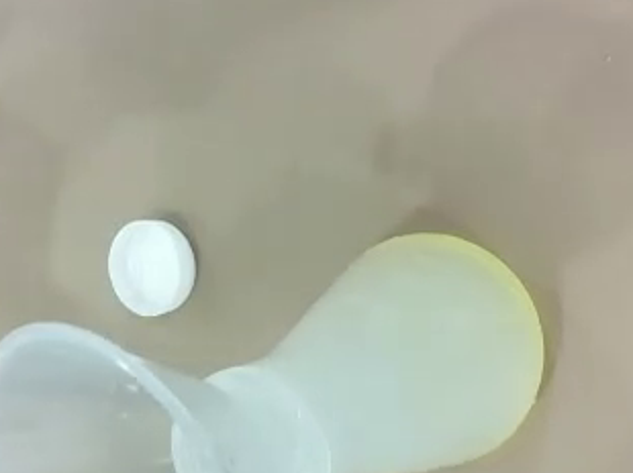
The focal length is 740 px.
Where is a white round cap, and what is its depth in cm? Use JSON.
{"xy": [152, 255], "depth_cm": 41.1}
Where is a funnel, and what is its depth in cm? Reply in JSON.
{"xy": [405, 374], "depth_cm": 23.7}
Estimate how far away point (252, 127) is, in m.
0.372
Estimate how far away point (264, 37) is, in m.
0.360
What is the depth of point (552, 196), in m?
0.302
